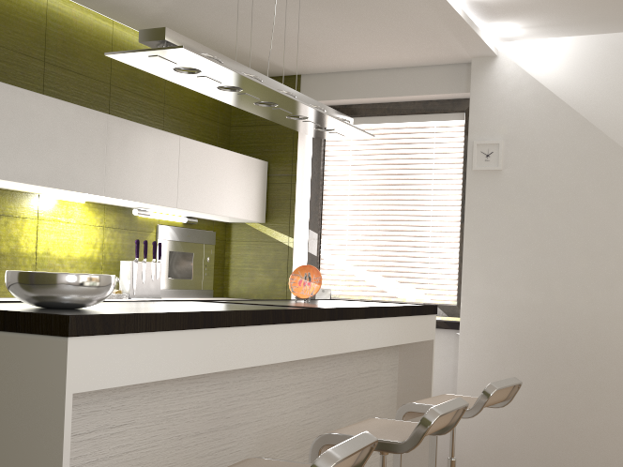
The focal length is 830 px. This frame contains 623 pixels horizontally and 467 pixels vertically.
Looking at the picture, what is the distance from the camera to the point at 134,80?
16.8 ft

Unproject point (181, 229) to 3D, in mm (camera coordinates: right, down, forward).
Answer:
(-860, -26, 5551)

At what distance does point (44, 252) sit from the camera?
4.47 m

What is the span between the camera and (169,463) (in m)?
2.76

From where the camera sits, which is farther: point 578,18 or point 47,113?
point 578,18

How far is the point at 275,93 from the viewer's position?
3373 mm

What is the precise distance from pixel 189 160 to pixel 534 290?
2217 millimetres

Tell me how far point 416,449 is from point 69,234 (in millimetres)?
2278

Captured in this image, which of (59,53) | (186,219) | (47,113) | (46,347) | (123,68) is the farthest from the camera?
(186,219)

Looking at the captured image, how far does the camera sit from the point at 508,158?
16.6ft

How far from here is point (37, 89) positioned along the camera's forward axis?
174 inches

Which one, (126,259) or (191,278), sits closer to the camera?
(126,259)

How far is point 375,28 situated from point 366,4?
41cm

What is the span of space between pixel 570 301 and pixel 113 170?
107 inches

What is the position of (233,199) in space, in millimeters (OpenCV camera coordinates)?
(-515, -223, 5523)

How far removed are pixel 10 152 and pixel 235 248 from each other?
2.39 metres

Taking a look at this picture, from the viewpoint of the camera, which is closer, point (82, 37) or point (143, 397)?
point (143, 397)

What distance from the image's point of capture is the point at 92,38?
189 inches

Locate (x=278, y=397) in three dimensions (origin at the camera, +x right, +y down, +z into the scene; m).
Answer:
(-0.14, 0.68, 3.44)

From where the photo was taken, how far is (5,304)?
102 inches

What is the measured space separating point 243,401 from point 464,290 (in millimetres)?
2311

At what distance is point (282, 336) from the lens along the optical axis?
120 inches

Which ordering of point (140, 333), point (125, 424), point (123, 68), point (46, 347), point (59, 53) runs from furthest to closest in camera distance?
point (123, 68) > point (59, 53) > point (125, 424) > point (140, 333) > point (46, 347)
